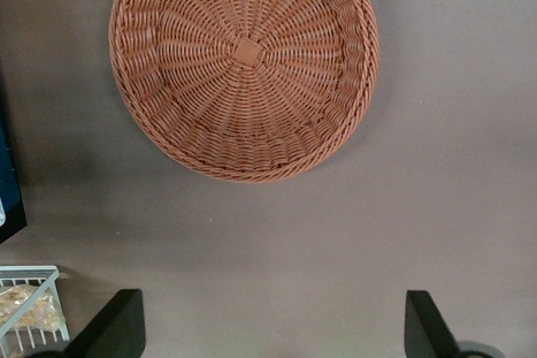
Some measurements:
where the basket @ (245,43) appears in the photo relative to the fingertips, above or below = above
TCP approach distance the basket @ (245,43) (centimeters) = 37.9
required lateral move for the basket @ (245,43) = left
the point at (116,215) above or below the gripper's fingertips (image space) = above
